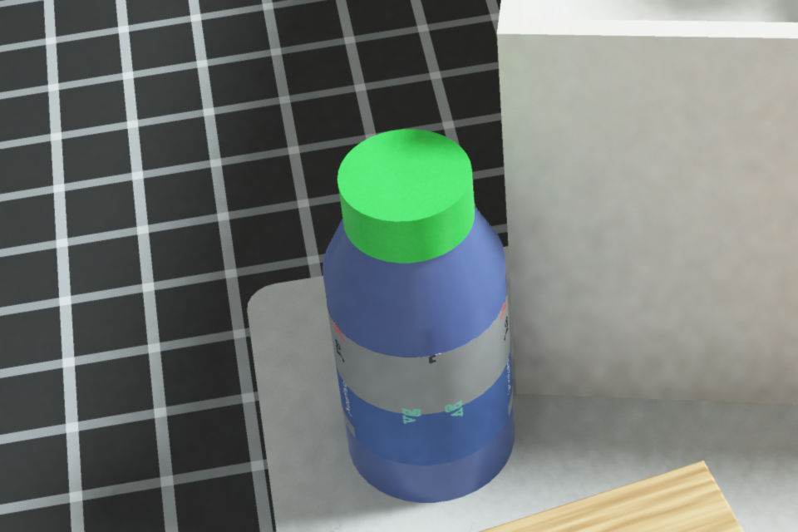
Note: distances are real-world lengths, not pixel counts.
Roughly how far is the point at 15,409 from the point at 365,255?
0.431 ft

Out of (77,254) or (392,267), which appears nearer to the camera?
(392,267)

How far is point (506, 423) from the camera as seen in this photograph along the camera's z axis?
498 mm

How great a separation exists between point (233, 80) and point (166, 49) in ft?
0.092

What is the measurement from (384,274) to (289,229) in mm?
127

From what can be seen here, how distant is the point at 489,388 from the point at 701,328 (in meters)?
0.058

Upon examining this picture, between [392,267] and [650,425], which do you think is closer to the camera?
[392,267]

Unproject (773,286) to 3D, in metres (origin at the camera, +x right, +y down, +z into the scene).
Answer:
(0.090, 0.005, 0.483)

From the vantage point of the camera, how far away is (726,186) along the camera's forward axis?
462 millimetres

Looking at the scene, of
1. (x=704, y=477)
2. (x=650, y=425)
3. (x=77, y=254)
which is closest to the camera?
(x=704, y=477)

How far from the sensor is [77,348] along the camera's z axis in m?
0.548

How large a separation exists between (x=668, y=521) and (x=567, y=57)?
0.102m

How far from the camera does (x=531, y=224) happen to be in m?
0.478

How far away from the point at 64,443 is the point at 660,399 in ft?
0.508

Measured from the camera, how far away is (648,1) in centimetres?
62.6

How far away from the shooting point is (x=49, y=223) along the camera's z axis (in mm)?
584

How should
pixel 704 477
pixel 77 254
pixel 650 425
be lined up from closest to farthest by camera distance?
pixel 704 477 < pixel 650 425 < pixel 77 254

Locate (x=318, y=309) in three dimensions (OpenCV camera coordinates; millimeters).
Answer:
(-22, 12, 549)

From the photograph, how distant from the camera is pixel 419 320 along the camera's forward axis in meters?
0.454

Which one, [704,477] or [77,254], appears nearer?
[704,477]

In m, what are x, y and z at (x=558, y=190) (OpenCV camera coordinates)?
(0.037, -0.018, 0.469)

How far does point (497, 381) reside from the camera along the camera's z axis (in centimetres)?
48.2

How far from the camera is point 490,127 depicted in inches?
23.55
